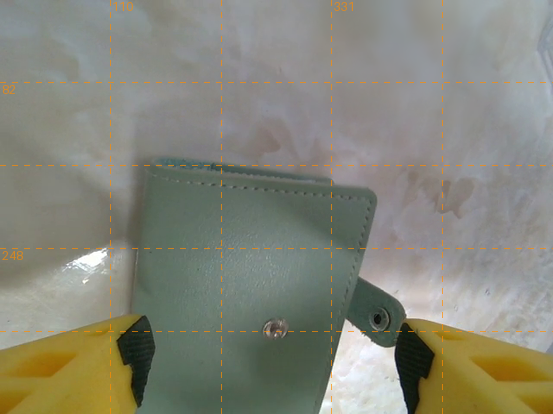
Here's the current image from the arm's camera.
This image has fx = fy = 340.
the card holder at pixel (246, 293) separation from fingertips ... 2 centimetres
